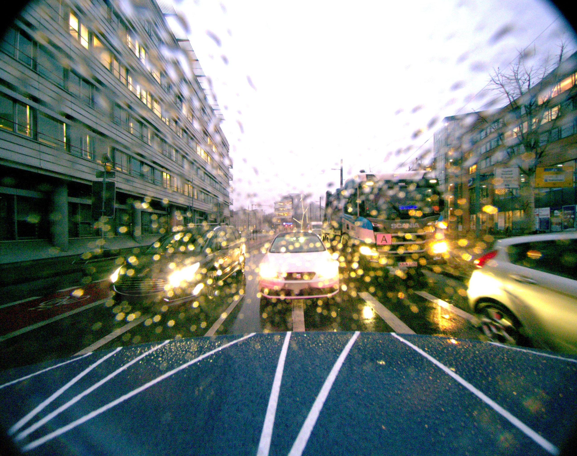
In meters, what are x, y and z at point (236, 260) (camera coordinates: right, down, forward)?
(-1.69, 0.96, 6.40)

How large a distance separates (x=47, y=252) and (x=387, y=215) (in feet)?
53.6

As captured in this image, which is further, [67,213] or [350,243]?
[67,213]

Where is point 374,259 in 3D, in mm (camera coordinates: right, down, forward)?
(2277, 793, 5421)

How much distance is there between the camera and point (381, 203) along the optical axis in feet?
23.3

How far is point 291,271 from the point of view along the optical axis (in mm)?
4133

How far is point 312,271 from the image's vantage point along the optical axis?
4.16 metres

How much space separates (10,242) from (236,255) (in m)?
11.7

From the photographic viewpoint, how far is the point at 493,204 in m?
40.1

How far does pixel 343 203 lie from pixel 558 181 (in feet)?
92.5

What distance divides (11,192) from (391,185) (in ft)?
52.6

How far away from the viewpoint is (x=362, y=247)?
5.51 meters

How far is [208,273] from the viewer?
171 inches

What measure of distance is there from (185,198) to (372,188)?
2401 cm

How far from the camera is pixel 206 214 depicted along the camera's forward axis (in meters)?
34.8

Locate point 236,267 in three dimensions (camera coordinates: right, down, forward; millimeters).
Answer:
(-1696, 1179, 6469)

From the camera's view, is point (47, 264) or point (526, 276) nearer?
point (526, 276)

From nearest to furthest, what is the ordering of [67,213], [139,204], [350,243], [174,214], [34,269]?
[350,243] → [34,269] → [67,213] → [139,204] → [174,214]

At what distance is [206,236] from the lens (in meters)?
5.45

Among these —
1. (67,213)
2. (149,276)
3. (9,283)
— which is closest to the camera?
(149,276)

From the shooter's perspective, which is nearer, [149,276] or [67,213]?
[149,276]

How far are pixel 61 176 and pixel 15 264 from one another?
4654mm

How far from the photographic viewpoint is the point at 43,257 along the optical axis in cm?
1010
